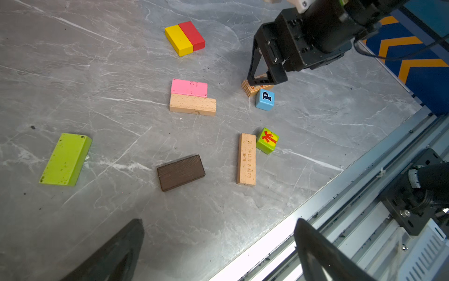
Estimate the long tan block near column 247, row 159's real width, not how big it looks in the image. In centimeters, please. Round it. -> 3 cm
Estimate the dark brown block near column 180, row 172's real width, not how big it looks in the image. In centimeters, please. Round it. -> 3 cm
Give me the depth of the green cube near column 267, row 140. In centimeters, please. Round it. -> 25 cm
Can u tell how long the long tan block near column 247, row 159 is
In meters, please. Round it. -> 0.08 m
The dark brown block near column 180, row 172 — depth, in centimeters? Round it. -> 21 cm
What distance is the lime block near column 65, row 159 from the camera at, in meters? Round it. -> 0.20 m
